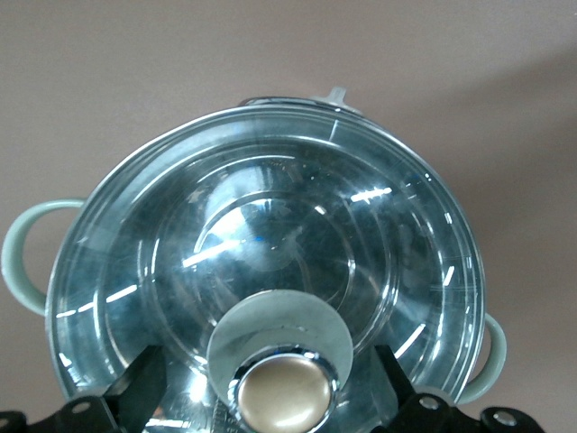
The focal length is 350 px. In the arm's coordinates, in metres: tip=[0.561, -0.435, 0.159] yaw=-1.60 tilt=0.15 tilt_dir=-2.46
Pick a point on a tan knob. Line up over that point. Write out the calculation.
Tan knob: at (283, 397)
Spot straight below the gripper: (269, 352)
Offset right in the image ≈ 0.004 m
Offset up in the image ≈ -0.003 m
Image right, in the arm's axes = (cos(yaw), sin(yaw)) = (cos(-1.60), sin(-1.60)) = (-0.029, -1.000)
Image up, in the arm's axes = (-sin(yaw), cos(yaw)) = (1.000, -0.029)
Move = offset right × image right + offset up × image up = 0.004 × (-0.029, -1.000) + (-0.003) × (1.000, -0.029) = (-0.003, -0.004) m
Target = tip + move = (0.561, -0.435) + (-0.003, -0.004) = (0.558, -0.439) m
Distance to move = √((-0.003)² + (-0.004)²) = 0.005 m
Lined up already (within 0.02 m)? 0.005 < 0.02, so yes
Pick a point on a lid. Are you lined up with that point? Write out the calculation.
Lid: at (267, 194)
Spot straight below the gripper: (269, 352)
Offset right in the image ≈ 0.004 m
Offset up in the image ≈ 0.062 m
Image right, in the arm's axes = (cos(yaw), sin(yaw)) = (cos(-1.60), sin(-1.60)) = (-0.029, -1.000)
Image up, in the arm's axes = (-sin(yaw), cos(yaw)) = (1.000, -0.029)
Move = offset right × image right + offset up × image up = 0.004 × (-0.029, -1.000) + 0.062 × (1.000, -0.029) = (0.062, -0.006) m
Target = tip + move = (0.561, -0.435) + (0.062, -0.006) = (0.623, -0.441) m
Distance to move = √(0.062² + (-0.006)²) = 0.062 m
Lined up (within 0.02 m)? 0.062 ≥ 0.02, so no
